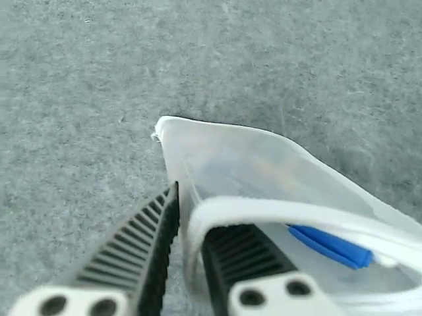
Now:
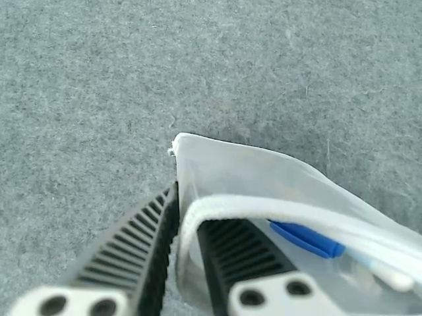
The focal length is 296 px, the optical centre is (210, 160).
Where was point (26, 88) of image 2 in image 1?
out of view
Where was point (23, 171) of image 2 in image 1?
out of view
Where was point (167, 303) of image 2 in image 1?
hidden
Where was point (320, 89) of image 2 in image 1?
[268, 60]
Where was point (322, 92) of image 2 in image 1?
[271, 62]
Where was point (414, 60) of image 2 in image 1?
[358, 17]
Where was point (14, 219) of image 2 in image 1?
out of view
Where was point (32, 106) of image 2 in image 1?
out of view
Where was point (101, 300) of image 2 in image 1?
on the gripper
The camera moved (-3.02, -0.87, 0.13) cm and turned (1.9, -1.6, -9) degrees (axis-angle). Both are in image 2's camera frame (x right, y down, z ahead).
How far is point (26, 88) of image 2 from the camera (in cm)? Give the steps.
Match in image 1: out of view, so can't triangulate
Depth ~ 29.6 cm
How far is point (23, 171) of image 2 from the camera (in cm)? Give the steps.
Match in image 1: out of view, so can't triangulate
Depth ~ 27.6 cm
